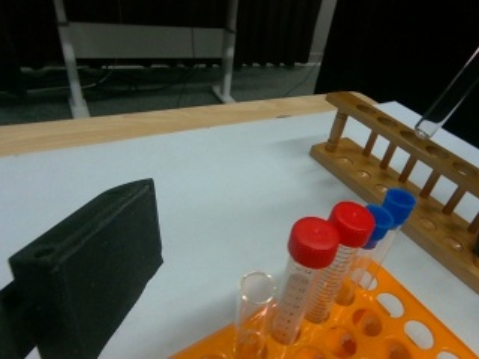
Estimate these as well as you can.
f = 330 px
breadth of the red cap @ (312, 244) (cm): 1.8
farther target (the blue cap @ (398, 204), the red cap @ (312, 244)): blue cap
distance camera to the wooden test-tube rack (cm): 32.7
